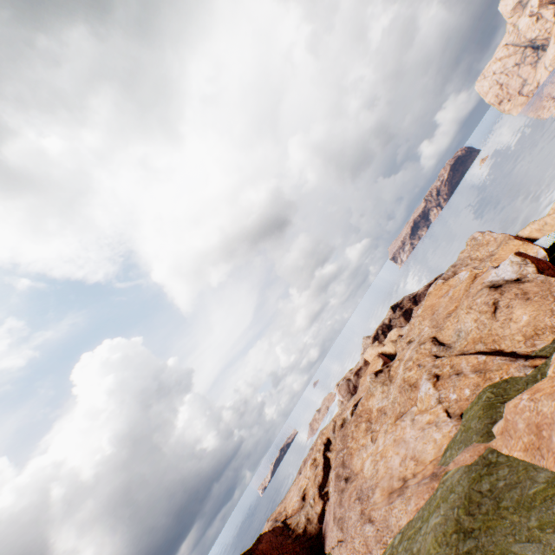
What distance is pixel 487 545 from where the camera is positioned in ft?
35.9

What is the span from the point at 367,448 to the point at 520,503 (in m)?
29.4

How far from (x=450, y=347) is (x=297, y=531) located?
38.4 m

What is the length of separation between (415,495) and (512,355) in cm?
1378

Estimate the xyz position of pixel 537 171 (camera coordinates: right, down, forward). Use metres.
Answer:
(67.62, -27.66, 72.25)

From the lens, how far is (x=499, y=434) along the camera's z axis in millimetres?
15750

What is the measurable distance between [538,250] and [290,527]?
200 feet

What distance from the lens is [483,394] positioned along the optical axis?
2169cm

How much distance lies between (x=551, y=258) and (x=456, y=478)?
4017 centimetres

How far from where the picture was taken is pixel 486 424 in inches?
699

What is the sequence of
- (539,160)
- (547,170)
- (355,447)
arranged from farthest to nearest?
(539,160), (547,170), (355,447)

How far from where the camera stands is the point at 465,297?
31656 millimetres

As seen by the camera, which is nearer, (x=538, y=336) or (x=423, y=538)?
(x=423, y=538)

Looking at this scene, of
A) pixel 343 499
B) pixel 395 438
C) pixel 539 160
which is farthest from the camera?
pixel 539 160

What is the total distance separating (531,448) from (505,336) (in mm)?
15473

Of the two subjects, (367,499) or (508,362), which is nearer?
(508,362)

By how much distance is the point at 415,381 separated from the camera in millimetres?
31641

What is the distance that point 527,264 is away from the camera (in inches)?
1021

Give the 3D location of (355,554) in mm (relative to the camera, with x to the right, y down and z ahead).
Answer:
(6245, 22293, 22328)

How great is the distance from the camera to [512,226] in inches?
2596

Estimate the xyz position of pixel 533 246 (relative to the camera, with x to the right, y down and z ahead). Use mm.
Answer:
(40141, -4822, 43469)

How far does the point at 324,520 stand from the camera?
1630 inches
